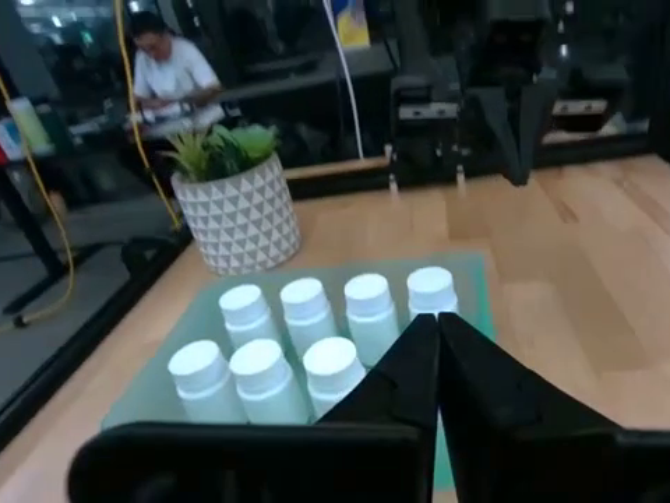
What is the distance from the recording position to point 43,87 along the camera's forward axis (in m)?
3.21

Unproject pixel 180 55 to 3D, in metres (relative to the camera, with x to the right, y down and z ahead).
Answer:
(-0.830, -1.067, 2.560)

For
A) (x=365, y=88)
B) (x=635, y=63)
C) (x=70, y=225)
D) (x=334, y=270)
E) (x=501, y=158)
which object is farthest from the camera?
(x=70, y=225)

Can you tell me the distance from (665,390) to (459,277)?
171mm

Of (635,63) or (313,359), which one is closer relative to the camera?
(313,359)

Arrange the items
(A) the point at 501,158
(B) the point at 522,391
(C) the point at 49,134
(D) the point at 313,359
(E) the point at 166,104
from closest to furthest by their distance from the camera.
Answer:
1. (B) the point at 522,391
2. (D) the point at 313,359
3. (A) the point at 501,158
4. (C) the point at 49,134
5. (E) the point at 166,104

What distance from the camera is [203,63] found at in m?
2.56

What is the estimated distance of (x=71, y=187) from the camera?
354.8 cm

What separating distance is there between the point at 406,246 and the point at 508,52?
268mm

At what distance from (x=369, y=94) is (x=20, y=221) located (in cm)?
242.3

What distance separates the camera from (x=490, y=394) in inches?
2.51

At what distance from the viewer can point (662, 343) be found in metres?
0.33

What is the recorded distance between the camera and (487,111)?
1.080 feet

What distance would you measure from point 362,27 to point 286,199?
0.95 m

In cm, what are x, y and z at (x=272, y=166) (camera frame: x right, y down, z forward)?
(-7.2, -10.0, 54.7)

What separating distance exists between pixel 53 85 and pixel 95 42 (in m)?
0.43

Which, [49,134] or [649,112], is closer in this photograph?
[649,112]

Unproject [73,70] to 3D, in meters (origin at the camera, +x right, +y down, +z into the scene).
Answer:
(-1.734, -1.207, 3.209)

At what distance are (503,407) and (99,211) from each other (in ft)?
13.50

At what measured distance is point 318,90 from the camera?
102.3cm

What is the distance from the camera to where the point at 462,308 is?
394 mm

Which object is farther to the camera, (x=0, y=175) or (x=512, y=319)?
(x=0, y=175)

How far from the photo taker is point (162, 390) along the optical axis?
0.34 metres
